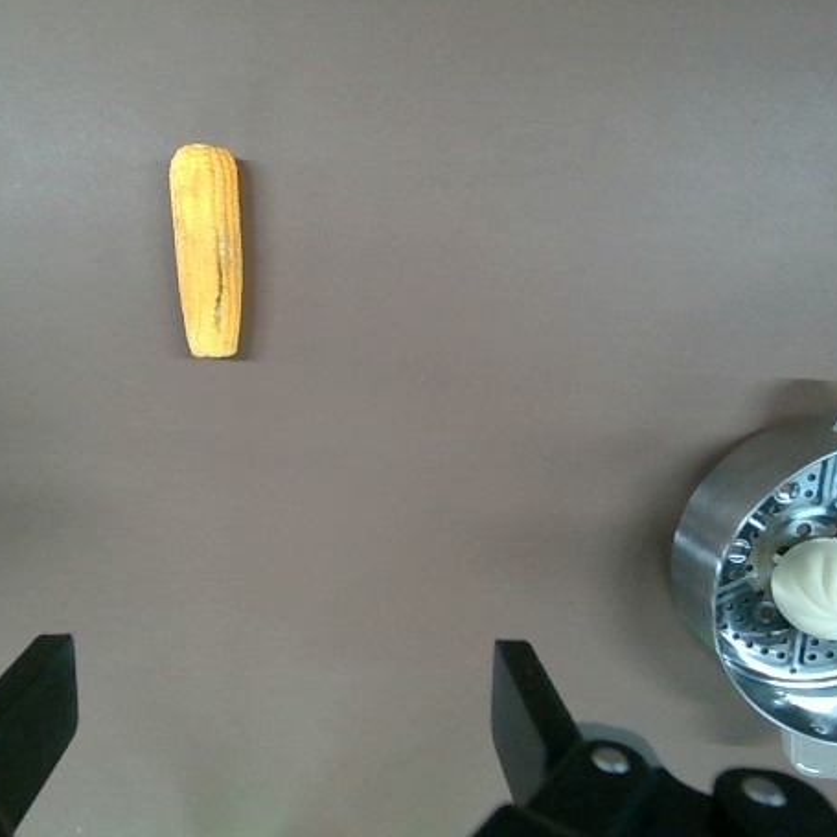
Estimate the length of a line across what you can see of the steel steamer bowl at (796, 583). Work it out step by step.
Real size ≈ 23.9 cm
Edge pixels: (796, 424), (796, 733)
Apparent size = 733 - 424 = 309 px
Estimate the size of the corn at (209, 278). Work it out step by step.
Real size ≈ 15.1 cm
Edge pixels: (201, 143), (214, 355)
Apparent size = √((214 - 201)² + (355 - 143)²) = 212 px
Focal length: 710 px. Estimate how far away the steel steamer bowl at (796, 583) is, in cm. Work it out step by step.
Depth = focal length × real size / apparent size = 710 × 23.9 / 309 = 54.9 cm
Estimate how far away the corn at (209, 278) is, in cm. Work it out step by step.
Depth = focal length × real size / apparent size = 710 × 15.1 / 212 = 50.6 cm
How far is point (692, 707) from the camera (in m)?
0.61
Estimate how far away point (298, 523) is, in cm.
59.6
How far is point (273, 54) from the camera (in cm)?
52.6
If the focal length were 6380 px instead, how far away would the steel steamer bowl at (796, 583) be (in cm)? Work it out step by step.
Depth = focal length × real size / apparent size = 6380 × 23.9 / 309 = 493.5 cm
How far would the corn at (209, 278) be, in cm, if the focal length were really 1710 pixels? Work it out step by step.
Depth = focal length × real size / apparent size = 1710 × 15.1 / 212 = 121.8 cm
